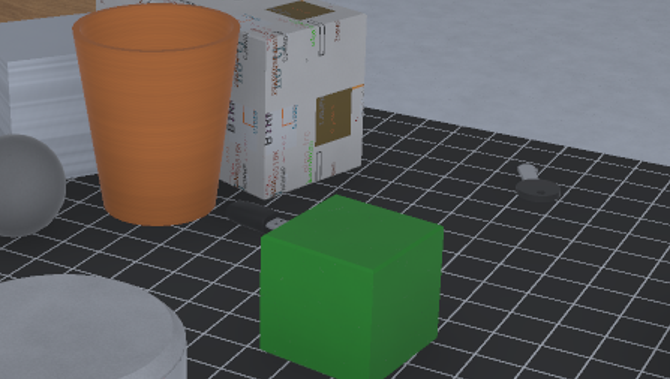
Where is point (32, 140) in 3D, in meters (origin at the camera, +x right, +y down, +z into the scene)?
(-0.124, -0.020, 0.584)

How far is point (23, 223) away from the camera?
0.58 m

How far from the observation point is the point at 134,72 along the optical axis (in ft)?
1.88

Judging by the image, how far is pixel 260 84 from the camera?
61.7 cm

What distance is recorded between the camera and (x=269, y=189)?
636mm

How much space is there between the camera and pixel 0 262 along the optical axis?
0.57m

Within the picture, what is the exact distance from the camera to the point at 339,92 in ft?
2.13

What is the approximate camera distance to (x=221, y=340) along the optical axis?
52.1 centimetres

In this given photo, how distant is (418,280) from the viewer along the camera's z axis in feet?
1.65

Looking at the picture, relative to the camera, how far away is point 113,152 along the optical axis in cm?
59.6
